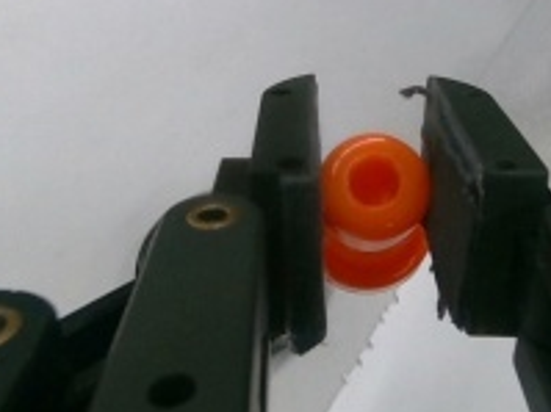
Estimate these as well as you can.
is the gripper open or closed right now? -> Partly open, closed around an object
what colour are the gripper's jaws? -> The jaws are black or very dark grey.
The small orange plastic bottle located at (375, 186) is how far from the camera, in millimeters? -> 102 millimetres
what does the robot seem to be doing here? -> Gripping a small rounded plastic object
ok so the point at (9, 87) and the point at (300, 371), which one is further away from the camera in this shot -> the point at (9, 87)
